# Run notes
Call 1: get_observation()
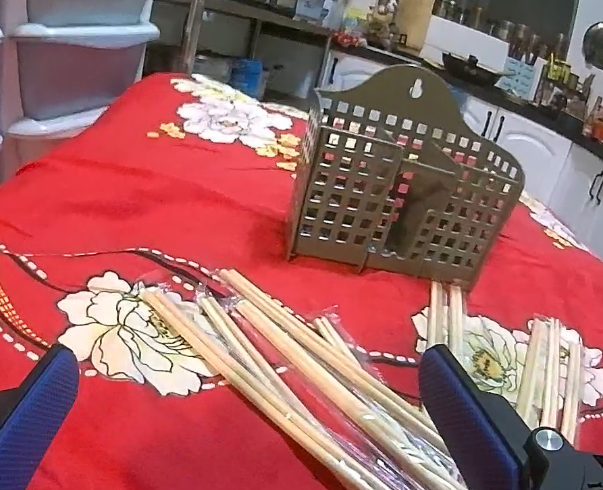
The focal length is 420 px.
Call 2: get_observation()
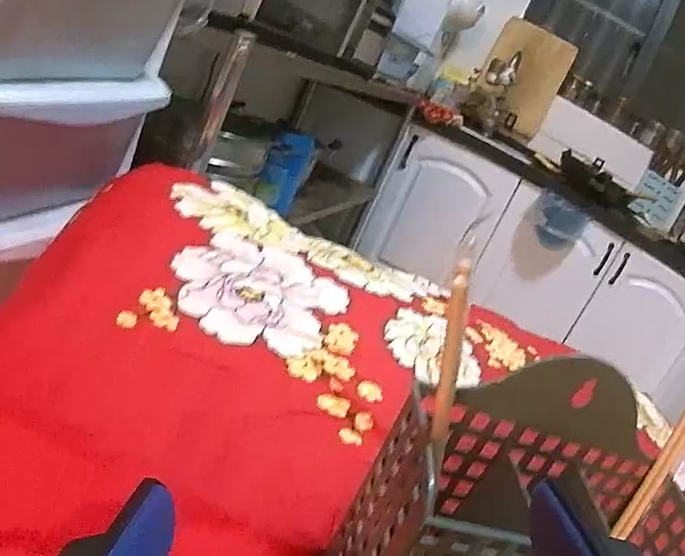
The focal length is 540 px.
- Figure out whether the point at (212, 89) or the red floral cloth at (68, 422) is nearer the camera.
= red floral cloth at (68, 422)
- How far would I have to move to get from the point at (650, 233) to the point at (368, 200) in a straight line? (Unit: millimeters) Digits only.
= 1017
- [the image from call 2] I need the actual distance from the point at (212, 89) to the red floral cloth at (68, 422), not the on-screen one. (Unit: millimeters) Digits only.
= 549
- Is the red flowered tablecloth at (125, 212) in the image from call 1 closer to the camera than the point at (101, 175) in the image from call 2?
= yes
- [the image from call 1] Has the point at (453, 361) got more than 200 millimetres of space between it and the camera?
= no
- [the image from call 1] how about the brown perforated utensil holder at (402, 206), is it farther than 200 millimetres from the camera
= yes
